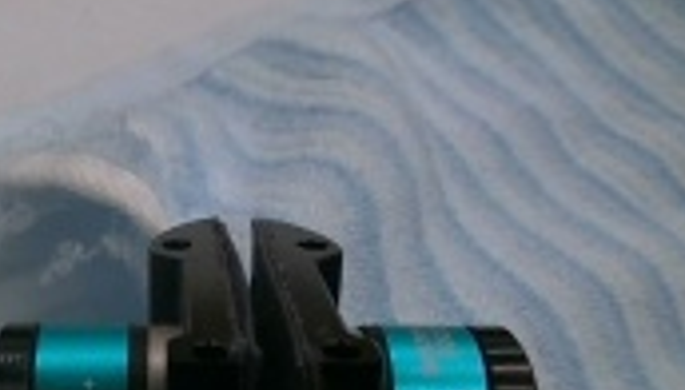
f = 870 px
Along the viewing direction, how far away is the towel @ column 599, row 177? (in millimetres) 220
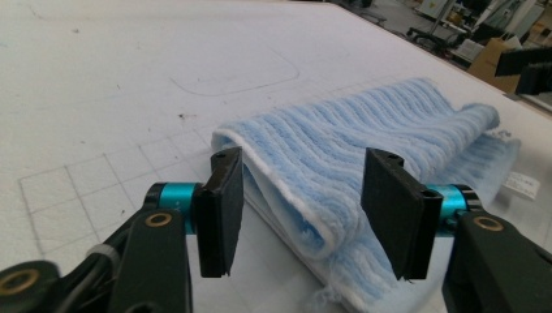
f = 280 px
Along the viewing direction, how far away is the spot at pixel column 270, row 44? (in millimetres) 361
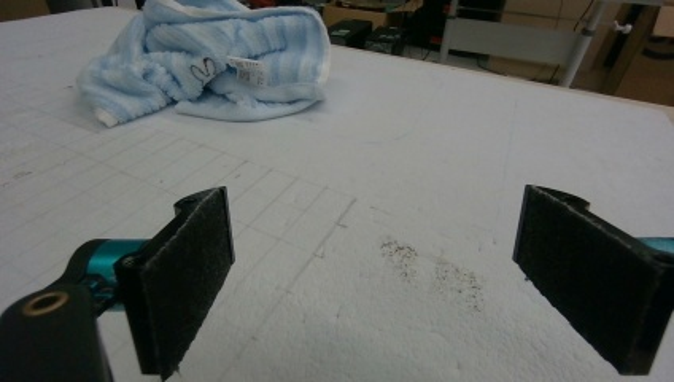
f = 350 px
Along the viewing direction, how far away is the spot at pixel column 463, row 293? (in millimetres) 148
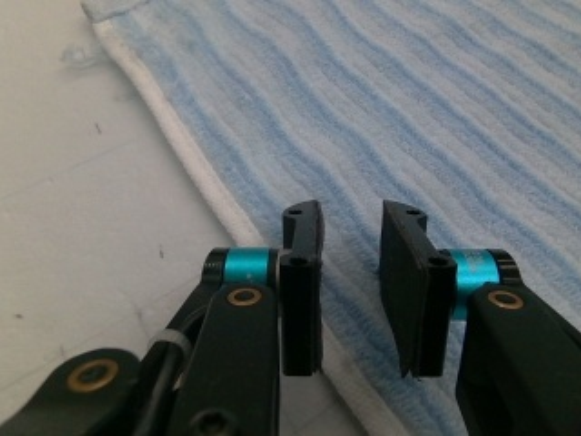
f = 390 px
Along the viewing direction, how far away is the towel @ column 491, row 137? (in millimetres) 136
